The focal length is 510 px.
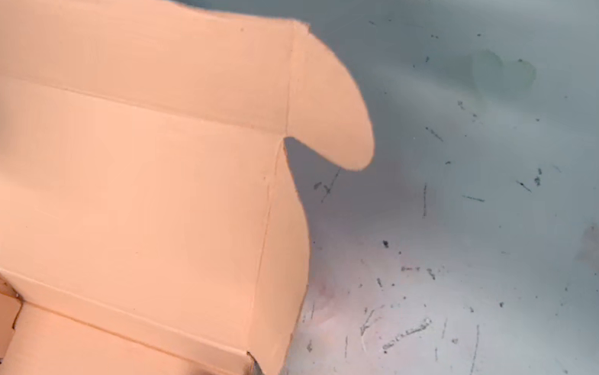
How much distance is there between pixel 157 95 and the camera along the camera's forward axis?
7.38 inches

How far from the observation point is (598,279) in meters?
0.292

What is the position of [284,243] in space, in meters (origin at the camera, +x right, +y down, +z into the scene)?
(-0.007, 0.020, 0.192)

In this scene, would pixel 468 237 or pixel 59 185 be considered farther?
pixel 468 237

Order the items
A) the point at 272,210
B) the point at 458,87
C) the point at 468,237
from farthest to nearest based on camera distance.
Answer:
the point at 458,87 → the point at 468,237 → the point at 272,210

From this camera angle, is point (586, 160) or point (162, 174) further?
point (586, 160)

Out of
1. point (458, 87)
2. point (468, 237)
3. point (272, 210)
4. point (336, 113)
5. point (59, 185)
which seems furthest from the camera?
point (458, 87)

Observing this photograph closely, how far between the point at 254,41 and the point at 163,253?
0.100 meters

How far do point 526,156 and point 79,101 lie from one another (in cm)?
23.8

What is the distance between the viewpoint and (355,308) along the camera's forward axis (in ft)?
0.932

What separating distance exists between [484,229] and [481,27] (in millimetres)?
116

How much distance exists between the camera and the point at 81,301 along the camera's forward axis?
0.254m

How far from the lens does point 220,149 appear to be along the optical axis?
19.3cm

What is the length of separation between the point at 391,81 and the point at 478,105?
0.049 meters

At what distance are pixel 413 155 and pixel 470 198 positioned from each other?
0.037m

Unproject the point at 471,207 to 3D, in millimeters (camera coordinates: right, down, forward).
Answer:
(88, 11, 304)

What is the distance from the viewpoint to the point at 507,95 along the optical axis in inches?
12.81

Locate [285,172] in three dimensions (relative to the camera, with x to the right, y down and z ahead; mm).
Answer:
(-7, -4, 189)

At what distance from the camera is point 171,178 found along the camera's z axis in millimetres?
204

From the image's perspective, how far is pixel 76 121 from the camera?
202 millimetres

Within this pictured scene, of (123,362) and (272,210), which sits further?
(123,362)

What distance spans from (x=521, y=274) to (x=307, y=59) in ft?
0.607

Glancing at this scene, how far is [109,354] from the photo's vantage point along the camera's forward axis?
27.1 centimetres
